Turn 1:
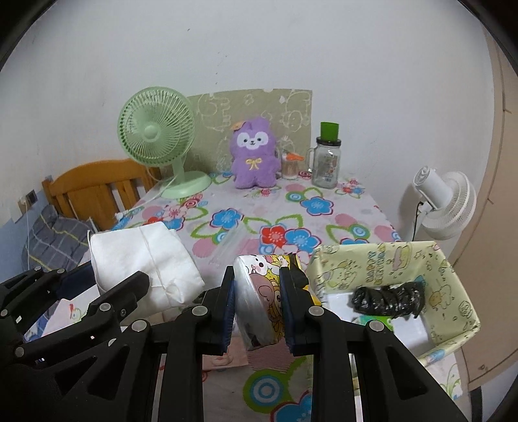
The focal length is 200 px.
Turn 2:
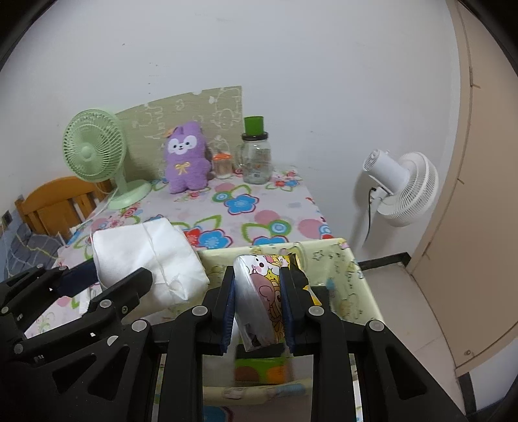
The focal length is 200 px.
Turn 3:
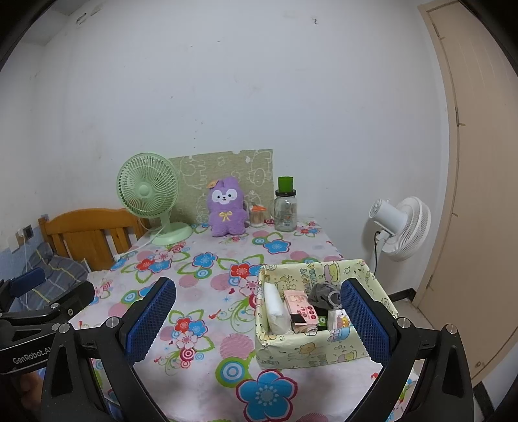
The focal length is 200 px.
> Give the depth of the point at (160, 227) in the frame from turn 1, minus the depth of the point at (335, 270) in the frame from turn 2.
-2.7 in
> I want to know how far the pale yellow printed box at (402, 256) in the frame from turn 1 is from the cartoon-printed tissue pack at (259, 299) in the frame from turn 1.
8.8 in
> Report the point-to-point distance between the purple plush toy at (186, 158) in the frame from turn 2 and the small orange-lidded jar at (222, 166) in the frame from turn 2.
4.5 in
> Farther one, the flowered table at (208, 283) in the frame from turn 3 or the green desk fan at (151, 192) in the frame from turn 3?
the green desk fan
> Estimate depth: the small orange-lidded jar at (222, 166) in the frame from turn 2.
22.9 in
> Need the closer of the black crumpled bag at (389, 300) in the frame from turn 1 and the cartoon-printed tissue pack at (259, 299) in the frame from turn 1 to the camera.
the cartoon-printed tissue pack
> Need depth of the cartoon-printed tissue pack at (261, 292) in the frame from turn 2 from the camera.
3.9 in
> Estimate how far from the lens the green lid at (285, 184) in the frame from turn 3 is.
25.5 in
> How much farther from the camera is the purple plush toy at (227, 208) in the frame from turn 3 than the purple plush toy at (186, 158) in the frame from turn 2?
6.5 in
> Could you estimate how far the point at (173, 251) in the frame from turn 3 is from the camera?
23.9 in
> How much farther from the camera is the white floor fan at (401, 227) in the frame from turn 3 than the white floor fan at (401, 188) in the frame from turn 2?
4.9 in
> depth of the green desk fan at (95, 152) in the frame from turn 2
14.5 in
